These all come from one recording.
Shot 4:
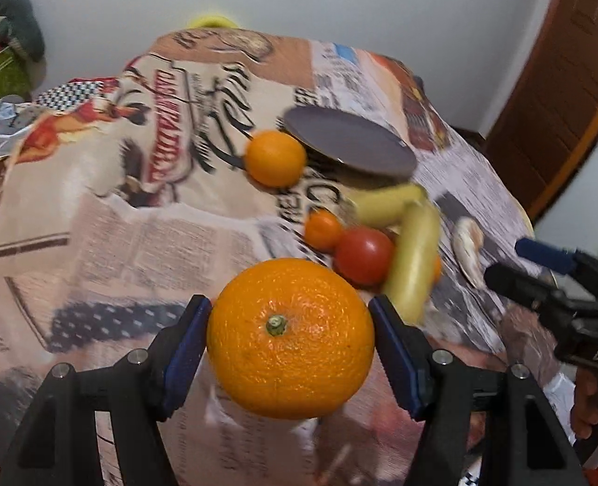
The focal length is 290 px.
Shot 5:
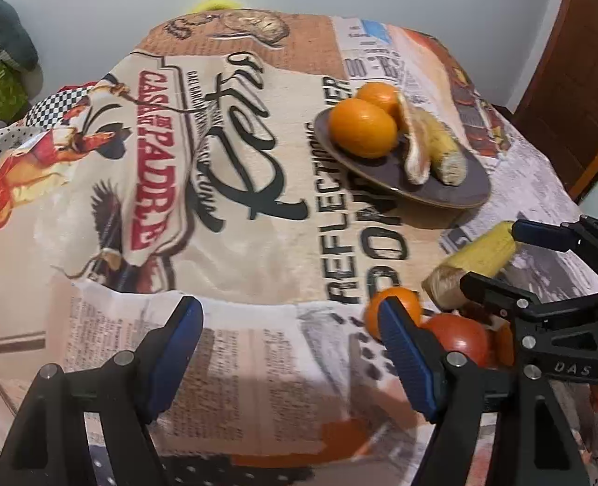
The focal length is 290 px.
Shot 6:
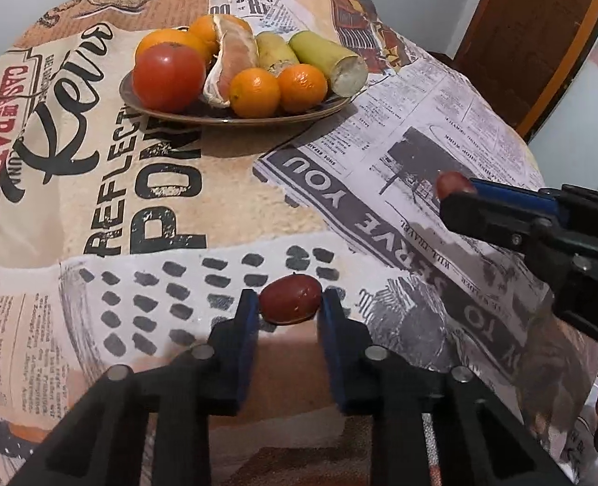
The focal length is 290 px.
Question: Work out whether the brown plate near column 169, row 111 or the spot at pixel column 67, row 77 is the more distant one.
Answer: spot at pixel column 67, row 77

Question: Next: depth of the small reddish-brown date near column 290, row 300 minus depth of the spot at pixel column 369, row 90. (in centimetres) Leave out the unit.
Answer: -12

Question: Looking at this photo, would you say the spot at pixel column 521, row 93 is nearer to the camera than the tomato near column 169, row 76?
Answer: no

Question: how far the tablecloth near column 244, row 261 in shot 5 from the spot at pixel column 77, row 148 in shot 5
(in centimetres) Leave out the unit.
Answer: 18

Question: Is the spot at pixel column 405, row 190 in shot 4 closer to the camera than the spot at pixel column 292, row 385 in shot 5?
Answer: no

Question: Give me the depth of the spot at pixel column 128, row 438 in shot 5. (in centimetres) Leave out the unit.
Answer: 5

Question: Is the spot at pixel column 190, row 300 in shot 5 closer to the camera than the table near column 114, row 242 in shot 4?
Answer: yes

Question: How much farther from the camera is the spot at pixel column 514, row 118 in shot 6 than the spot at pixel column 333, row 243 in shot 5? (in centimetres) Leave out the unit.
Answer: 120

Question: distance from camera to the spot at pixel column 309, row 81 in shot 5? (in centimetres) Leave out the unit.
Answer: 34

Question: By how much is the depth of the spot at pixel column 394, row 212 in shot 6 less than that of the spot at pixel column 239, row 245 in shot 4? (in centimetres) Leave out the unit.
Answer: 7

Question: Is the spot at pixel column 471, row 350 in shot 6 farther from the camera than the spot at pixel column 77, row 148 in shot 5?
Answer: no

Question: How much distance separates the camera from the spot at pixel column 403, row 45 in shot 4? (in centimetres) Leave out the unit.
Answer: 125

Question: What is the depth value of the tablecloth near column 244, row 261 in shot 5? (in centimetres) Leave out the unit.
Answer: 19

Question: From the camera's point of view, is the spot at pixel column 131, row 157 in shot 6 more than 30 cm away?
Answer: no

